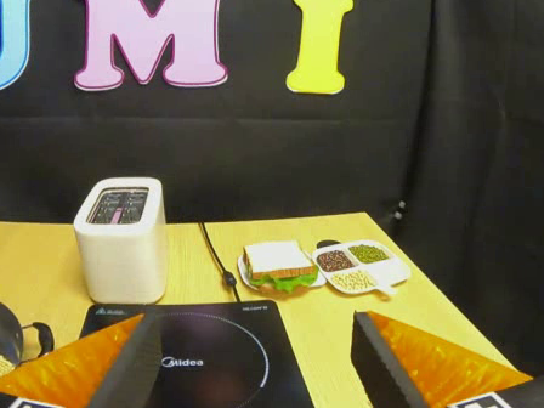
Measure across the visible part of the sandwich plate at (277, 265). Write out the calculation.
Real span ≈ 12.7 cm
Edge pixels: (241, 270), (316, 265)
Span in the image = √((316 − 241)² + (270 − 265)²) = 75 px
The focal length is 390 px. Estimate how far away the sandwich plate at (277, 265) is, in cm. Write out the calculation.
Depth = focal length × real span / span in the image = 390 × 12.7 / 75 = 66.0 cm
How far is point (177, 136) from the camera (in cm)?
97.8
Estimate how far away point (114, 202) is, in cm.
63.2
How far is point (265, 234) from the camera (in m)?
0.839
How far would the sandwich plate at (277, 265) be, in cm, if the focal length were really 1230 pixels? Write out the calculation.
Depth = focal length × real span / span in the image = 1230 × 12.7 / 75 = 208.3 cm
